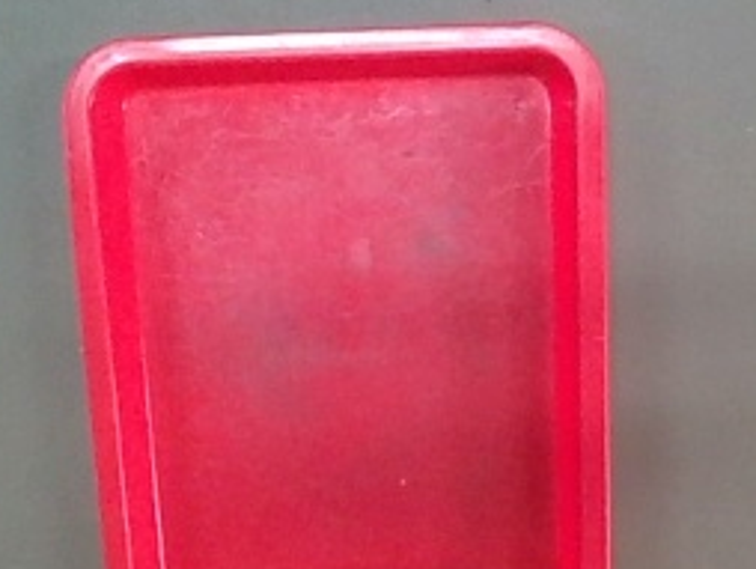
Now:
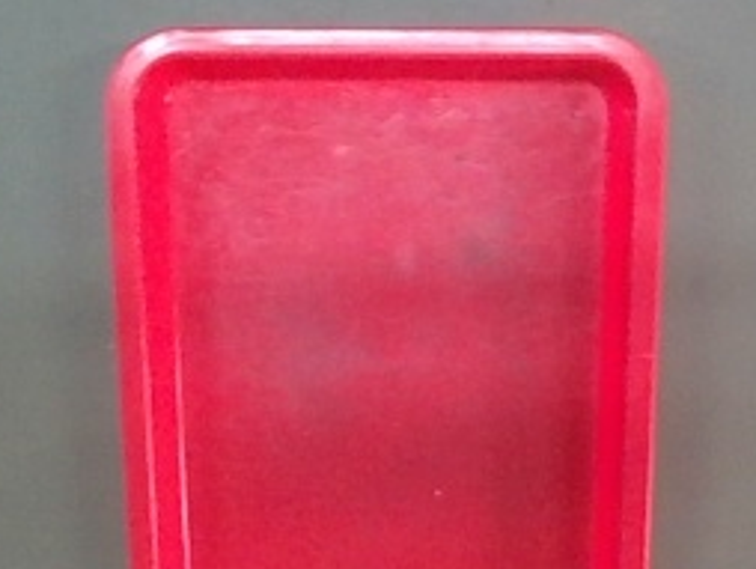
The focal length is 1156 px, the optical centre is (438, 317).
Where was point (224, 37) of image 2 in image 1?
[174, 45]
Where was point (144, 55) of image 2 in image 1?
[98, 65]
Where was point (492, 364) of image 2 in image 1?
[450, 354]
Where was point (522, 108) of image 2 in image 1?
[467, 103]
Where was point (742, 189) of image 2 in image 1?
[686, 173]
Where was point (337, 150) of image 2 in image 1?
[290, 151]
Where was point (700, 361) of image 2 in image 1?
[654, 343]
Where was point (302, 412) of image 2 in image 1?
[267, 408]
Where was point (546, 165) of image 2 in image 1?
[493, 157]
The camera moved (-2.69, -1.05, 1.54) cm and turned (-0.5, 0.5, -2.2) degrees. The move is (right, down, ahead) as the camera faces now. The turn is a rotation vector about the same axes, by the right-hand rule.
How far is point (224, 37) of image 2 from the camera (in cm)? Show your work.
In image 1: (174, 45)
Lens distortion: small
Without the rotation = (174, 45) rotated by (0.5, -0.5, 2.2) degrees = (174, 24)
Disparity in x = 174 - 224 = -50 px
Pixels from centre = 174 - 438 = -264 px
Depth = (focal length · move right - pixels from centre · move ahead) / disparity = (1156 · (-2.69) - (-264) · 1.54) / (-50) = (-3109.64 - (-406.56)) / (-50) = -2703.08 / (-50) = 54.1 cm
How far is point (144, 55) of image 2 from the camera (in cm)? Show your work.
In image 1: (98, 65)
Lens distortion: small
Without the rotation = (98, 65) rotated by (0.5, -0.5, 2.2) degrees = (96, 41)
Disparity in x = 96 - 144 = -48 px
Pixels from centre = 96 - 438 = -342 px
Depth = (focal length · move right - pixels from centre · move ahead) / disparity = (1156 · (-2.69) - (-342) · 1.54) / (-48) = (-3109.64 - (-526.68)) / (-48) = -2582.96 / (-48) = 53.8 cm
